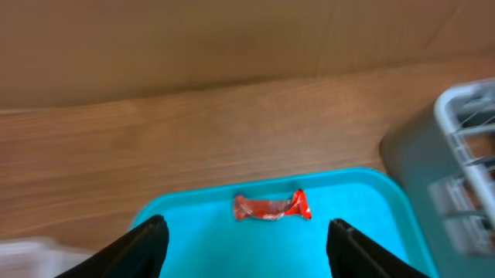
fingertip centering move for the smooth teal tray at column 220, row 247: 0.03 m left / 0.16 m down
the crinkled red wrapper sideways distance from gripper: 0.02 m right
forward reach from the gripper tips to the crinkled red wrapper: 0.15 m
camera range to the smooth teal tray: 0.28 m
